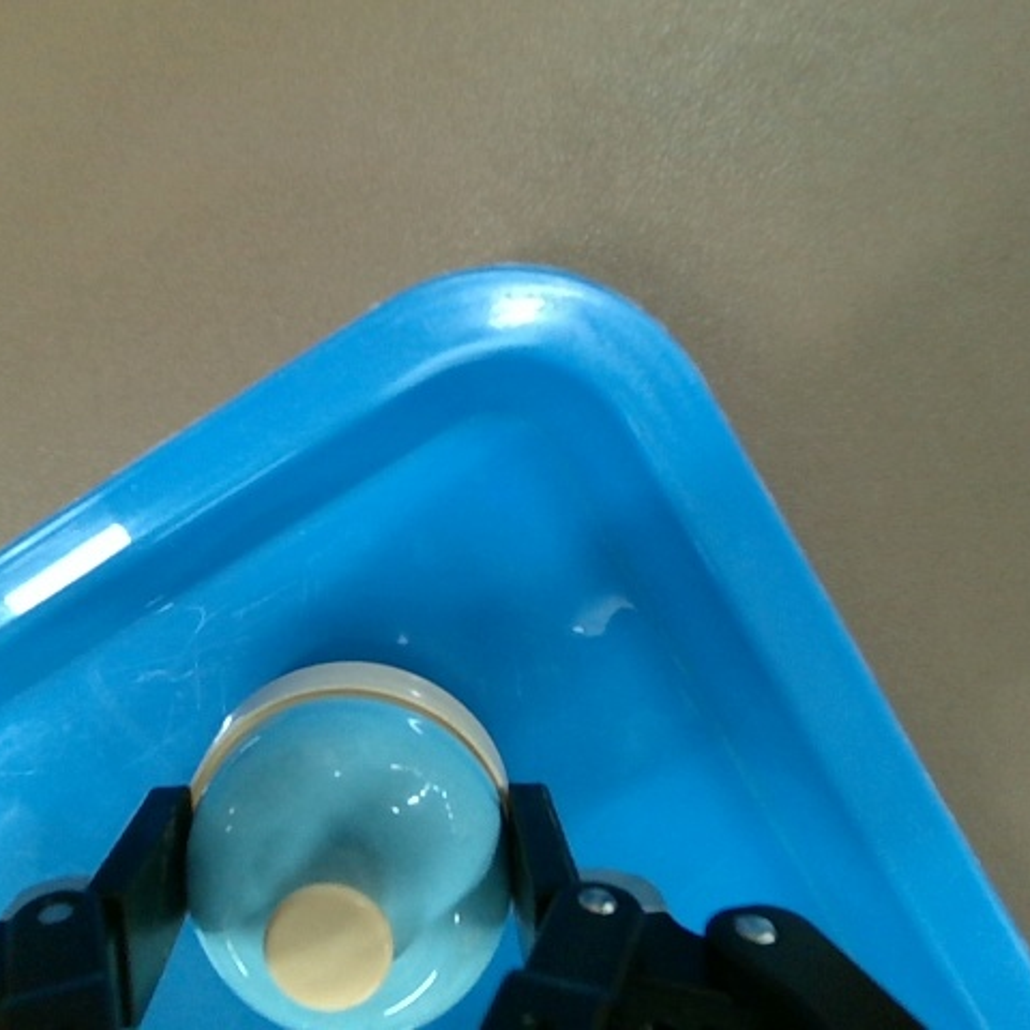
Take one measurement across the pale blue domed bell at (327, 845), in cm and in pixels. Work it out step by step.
Real span ≈ 5.2 cm
Edges: (189, 845), (501, 845)
Span in the image = 501 − 189 = 312 px
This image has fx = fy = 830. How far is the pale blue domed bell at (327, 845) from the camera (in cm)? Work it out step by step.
Depth = focal length × real span ÷ span in the image = 830 × 5.2 ÷ 312 = 13.8 cm
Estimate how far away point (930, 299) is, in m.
0.160
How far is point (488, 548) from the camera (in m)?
0.168
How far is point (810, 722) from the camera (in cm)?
13.9
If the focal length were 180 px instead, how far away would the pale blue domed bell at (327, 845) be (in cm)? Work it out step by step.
Depth = focal length × real span ÷ span in the image = 180 × 5.2 ÷ 312 = 3.0 cm
